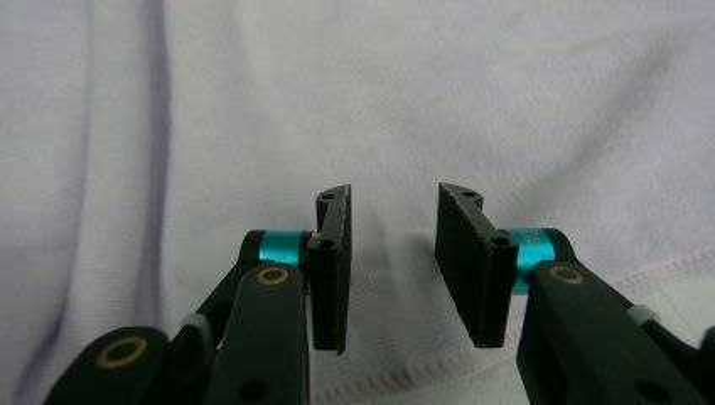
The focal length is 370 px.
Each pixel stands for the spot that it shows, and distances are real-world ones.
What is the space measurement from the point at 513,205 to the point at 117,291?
161mm

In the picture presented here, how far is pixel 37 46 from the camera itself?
191mm

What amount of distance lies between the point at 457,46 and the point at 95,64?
181 millimetres

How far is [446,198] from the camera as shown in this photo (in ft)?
0.35

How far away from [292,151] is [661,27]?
188mm

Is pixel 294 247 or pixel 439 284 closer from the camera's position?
pixel 294 247

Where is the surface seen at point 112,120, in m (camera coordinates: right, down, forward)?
(-0.114, -0.038, 0.170)

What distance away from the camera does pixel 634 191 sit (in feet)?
0.51

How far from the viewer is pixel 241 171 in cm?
16.5

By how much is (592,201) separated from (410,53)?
108mm

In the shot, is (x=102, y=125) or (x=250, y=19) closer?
(x=102, y=125)

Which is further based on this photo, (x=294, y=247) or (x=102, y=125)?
(x=102, y=125)

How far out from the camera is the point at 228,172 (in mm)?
164

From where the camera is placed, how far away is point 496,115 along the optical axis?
0.559 feet

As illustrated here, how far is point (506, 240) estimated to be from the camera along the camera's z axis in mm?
75

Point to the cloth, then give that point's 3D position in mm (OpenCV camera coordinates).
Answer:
(380, 83), at (11, -58, 180)

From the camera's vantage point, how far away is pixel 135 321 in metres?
0.13

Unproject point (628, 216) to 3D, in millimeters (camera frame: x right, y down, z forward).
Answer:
(113, 6, 152)
